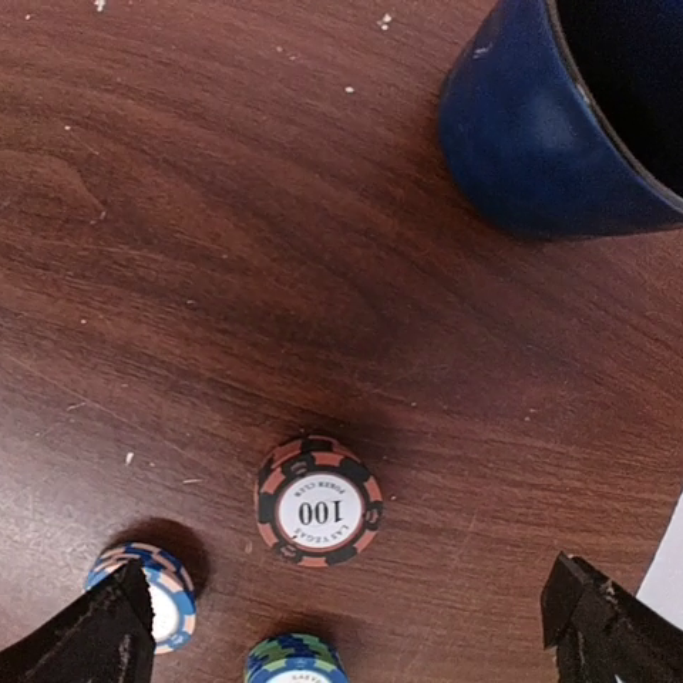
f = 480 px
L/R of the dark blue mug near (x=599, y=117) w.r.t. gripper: right
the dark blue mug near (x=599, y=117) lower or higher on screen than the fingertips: higher
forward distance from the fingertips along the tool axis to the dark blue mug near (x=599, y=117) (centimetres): 3.2
